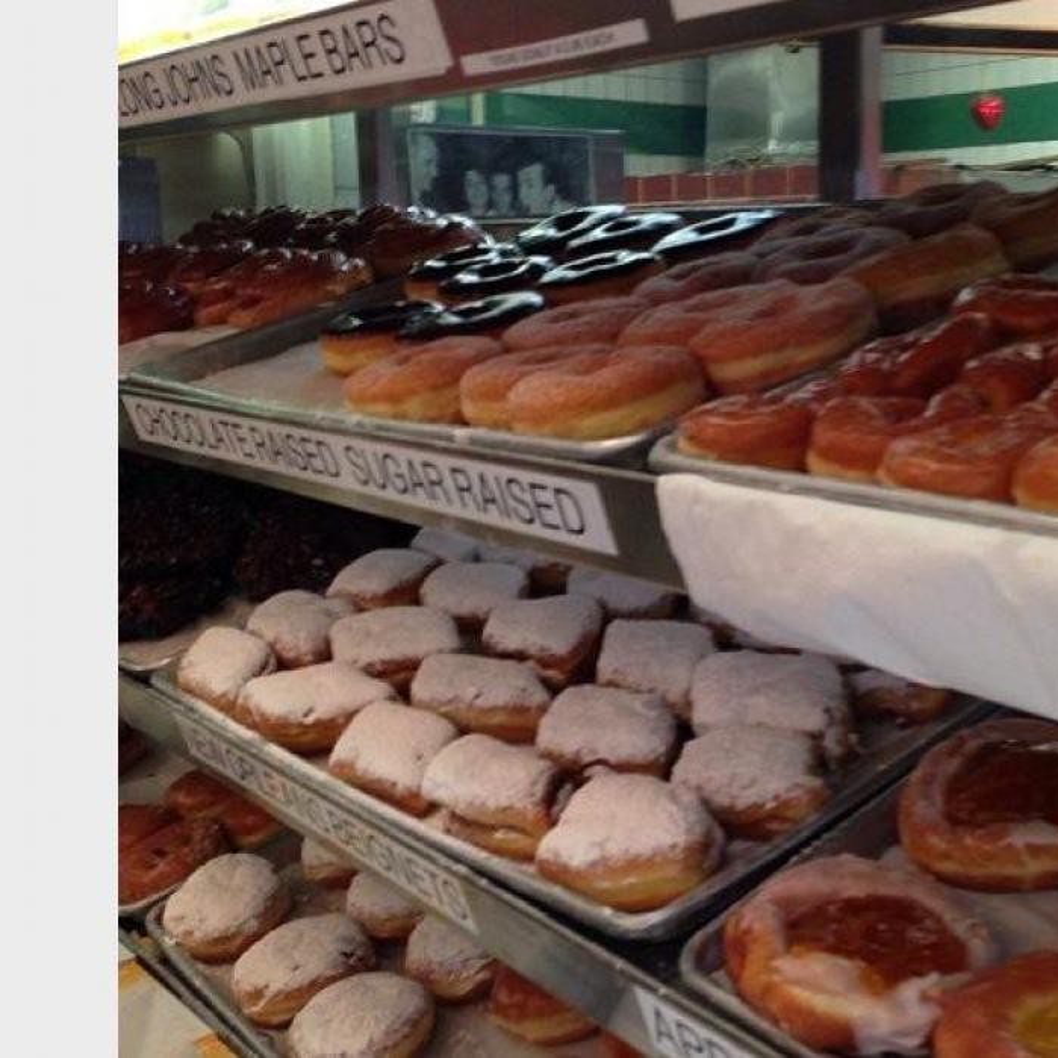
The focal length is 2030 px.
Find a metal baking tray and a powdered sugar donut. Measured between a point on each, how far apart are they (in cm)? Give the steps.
Metal baking tray: pixel (607, 921), depth: about 90.2 cm
Powdered sugar donut: pixel (631, 842), depth: about 91.8 cm
Difference in the image plane: about 3.4 cm
Depth difference = 91.8 - 90.2 = 1.6 cm
Total distance = sqrt(difference in the image plane^2 + depth difference^2) = sqrt(3.4^2 + 1.6^2) = 3.8 cm
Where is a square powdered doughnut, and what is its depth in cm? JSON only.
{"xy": [772, 697], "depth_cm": 101.9}
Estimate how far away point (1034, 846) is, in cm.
87.9
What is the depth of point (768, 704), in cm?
101.6
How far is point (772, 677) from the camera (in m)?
1.04
